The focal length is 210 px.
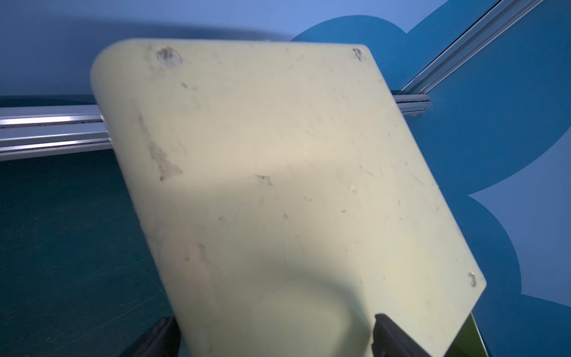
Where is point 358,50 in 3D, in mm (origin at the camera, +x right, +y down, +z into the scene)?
(54, -89, 165)

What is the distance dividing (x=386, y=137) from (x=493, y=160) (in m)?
0.50

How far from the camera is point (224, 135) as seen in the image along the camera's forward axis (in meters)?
0.10

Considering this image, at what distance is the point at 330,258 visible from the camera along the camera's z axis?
3.89 inches

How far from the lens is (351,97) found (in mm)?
144

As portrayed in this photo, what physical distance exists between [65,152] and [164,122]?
0.685 ft

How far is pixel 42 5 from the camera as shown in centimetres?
16.4

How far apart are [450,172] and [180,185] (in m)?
0.64

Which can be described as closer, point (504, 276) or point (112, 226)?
point (112, 226)

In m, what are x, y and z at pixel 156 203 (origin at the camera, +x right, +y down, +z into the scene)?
(-0.049, 0.009, 0.077)

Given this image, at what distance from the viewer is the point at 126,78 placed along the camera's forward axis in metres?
0.09

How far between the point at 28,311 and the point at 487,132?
0.78 metres

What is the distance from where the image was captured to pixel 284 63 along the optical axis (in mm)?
126

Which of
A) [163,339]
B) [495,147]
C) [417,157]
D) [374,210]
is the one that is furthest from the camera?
[495,147]

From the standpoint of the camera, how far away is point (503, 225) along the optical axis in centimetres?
47.7

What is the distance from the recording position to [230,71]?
4.25 inches

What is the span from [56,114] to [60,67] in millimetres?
46

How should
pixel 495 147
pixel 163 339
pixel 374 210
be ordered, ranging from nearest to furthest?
pixel 163 339 < pixel 374 210 < pixel 495 147

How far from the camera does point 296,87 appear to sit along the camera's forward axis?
12.4 cm

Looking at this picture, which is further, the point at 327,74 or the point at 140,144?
the point at 327,74

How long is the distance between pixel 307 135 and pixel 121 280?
0.926 ft

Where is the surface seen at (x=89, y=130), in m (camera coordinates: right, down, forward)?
(-0.198, -0.045, 0.208)
